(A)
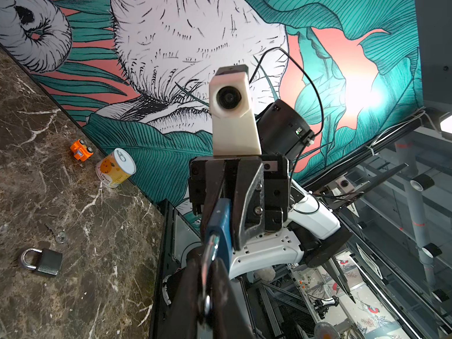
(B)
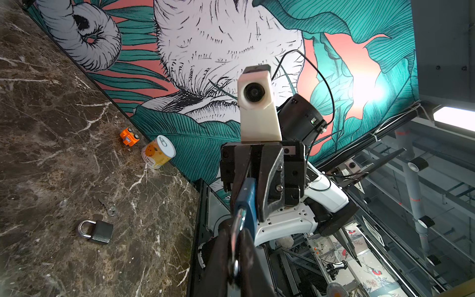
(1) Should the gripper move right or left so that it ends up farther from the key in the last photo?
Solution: right
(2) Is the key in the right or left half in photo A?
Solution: left
